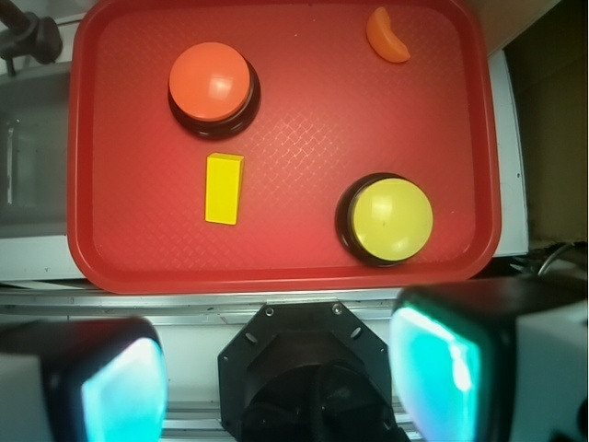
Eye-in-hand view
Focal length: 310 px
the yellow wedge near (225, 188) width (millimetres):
30
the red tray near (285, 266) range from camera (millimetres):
283
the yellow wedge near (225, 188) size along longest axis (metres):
0.061
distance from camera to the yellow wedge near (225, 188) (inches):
10.8
